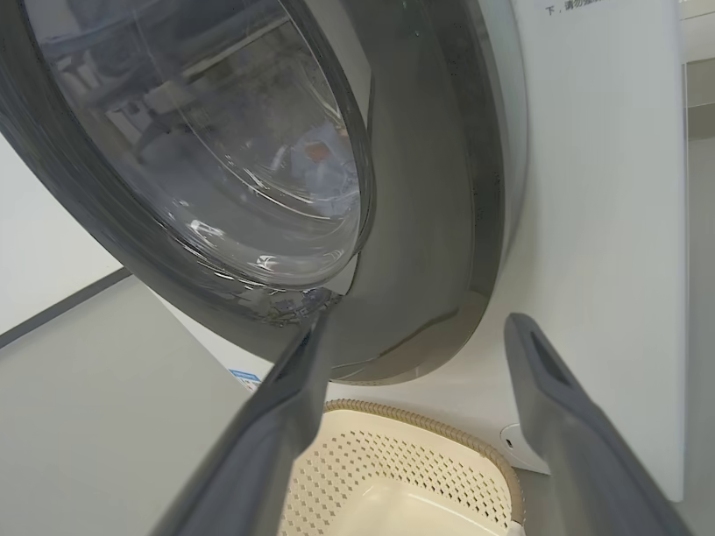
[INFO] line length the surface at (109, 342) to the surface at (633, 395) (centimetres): 121
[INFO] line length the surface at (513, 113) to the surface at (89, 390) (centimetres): 110
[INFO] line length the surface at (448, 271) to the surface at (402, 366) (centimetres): 11
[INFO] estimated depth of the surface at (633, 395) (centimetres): 28
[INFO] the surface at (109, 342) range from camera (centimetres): 116
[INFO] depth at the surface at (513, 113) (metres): 0.19
